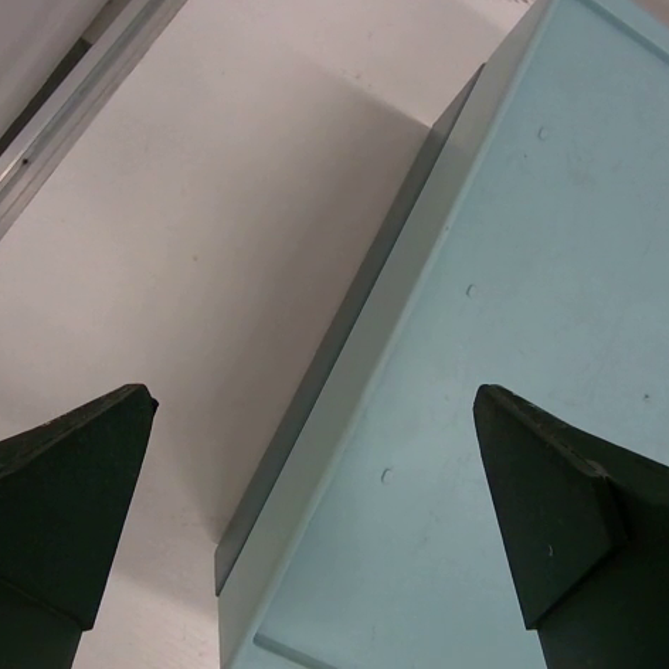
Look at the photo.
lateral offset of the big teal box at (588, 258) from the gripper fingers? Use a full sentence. Laterally, the big teal box at (588, 258) lies away from the gripper tips by 11.2 cm to the right.
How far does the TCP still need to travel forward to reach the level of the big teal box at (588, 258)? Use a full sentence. The forward distance from the fingertips along the tool axis to the big teal box at (588, 258) is 9.3 cm.
